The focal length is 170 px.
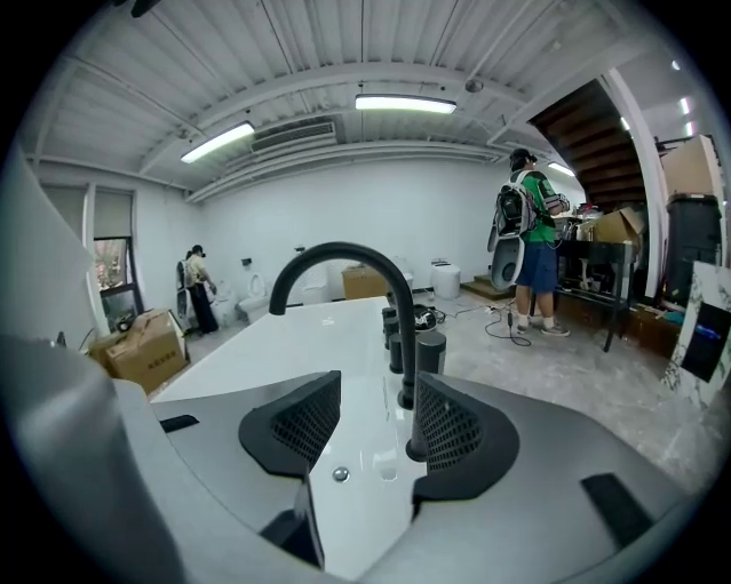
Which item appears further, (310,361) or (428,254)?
(428,254)

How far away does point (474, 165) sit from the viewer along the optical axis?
8.500ft

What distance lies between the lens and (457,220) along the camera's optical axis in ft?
9.37

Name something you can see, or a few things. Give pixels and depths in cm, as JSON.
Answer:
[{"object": "spout", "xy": [343, 256], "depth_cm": 21.8}]

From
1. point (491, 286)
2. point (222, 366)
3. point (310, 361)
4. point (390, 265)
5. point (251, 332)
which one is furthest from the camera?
point (491, 286)

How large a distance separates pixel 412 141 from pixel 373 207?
1.29 m

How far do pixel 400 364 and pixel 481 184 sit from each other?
3.95 meters

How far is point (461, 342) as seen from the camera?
1.37 m

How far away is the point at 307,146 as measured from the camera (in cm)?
207.0

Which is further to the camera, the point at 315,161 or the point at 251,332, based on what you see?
the point at 315,161

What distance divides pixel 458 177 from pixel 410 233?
1.52 metres

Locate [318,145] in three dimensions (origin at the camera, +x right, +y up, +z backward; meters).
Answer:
(-0.740, 2.219, -2.110)

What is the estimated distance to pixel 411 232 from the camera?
291.4 cm

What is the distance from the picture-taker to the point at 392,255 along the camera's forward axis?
3001 mm

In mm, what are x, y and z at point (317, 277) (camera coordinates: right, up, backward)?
(-787, 242, -2772)

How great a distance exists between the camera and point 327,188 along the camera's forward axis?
2732 mm

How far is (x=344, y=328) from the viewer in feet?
3.29

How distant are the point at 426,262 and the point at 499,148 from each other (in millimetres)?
2614
